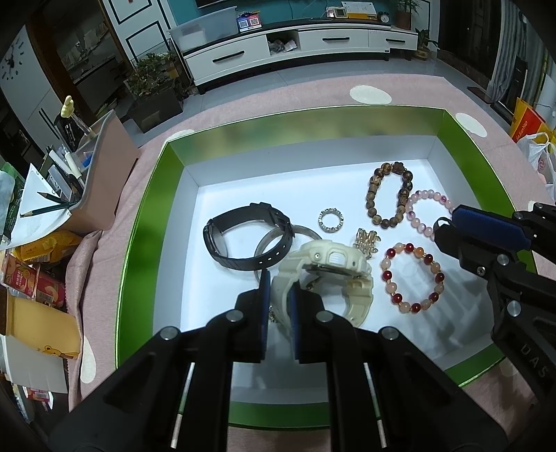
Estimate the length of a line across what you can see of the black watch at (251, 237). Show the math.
Actual size ≈ 6.7 cm
Endpoints: (209, 252), (291, 224)
Apparent size = √((291 − 209)² + (252 − 224)²) = 87 px
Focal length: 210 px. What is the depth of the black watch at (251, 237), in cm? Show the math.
Depth = focal length × actual size / apparent size = 210 × 6.7 / 87 = 16.2 cm
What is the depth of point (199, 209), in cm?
21.7
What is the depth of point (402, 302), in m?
0.14
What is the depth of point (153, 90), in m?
1.22
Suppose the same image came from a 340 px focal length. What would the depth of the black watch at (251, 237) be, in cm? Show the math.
Depth = focal length × actual size / apparent size = 340 × 6.7 / 87 = 26.2 cm
